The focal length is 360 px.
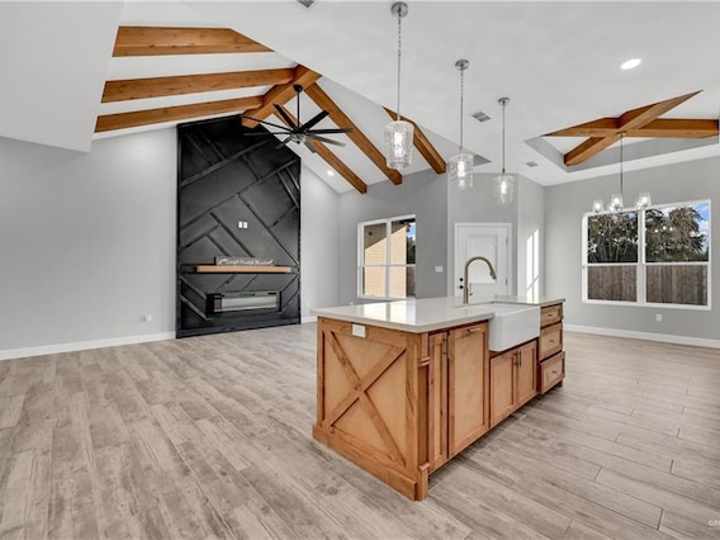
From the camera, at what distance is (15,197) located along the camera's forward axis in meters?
4.92

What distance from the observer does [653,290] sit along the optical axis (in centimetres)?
574

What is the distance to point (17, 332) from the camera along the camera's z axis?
4.94 meters

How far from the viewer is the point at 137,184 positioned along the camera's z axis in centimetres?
584

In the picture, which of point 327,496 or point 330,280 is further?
point 330,280

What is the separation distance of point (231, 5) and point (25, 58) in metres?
2.08

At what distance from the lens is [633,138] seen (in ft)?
17.4

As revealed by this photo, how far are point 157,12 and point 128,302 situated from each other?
4.15m

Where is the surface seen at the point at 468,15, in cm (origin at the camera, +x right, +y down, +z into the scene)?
(75, -175, 242)

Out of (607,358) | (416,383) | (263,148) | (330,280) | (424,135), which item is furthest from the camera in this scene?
(330,280)

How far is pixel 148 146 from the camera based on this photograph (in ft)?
19.5

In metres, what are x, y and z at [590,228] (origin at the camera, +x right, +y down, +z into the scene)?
(4.32, -0.77, 6.47)

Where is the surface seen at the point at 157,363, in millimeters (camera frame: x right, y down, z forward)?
(-2526, 1170, 4583)

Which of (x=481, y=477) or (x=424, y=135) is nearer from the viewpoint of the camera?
(x=481, y=477)

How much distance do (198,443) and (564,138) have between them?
6211mm

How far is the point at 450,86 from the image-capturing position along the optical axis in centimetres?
336

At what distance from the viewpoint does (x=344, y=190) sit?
339 inches

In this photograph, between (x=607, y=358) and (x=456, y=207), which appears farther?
(x=456, y=207)

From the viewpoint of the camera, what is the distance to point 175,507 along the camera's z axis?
5.99 ft

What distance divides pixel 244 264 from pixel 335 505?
220 inches

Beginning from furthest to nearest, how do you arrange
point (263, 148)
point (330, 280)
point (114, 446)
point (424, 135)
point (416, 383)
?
point (330, 280) → point (263, 148) → point (424, 135) → point (114, 446) → point (416, 383)

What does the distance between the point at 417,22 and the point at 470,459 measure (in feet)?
9.76

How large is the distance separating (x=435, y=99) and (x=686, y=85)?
226 cm
